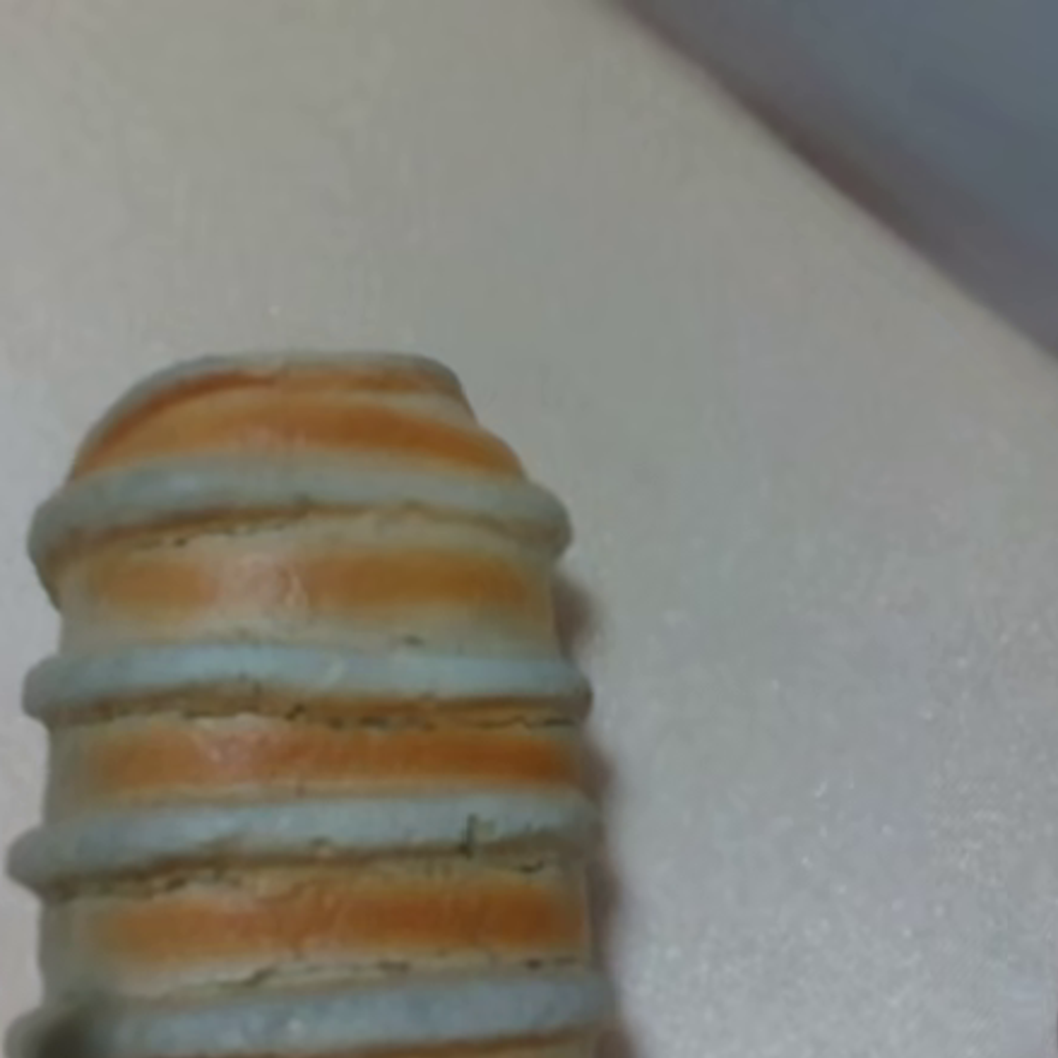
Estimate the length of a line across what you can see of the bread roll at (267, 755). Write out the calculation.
Real size ~ 5.5 cm
Edge pixels: (51, 755), (575, 755)
Size in the image = 575 - 51 = 524 px
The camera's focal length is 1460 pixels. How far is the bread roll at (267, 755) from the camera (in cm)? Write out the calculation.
Depth = focal length * real size / size in the image = 1460 * 5.5 / 524 = 15.3 cm
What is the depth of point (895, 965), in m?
0.187
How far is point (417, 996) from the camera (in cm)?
13.9
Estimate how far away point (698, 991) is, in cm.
18.4
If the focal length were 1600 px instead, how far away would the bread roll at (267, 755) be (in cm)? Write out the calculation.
Depth = focal length * real size / size in the image = 1600 * 5.5 / 524 = 16.8 cm
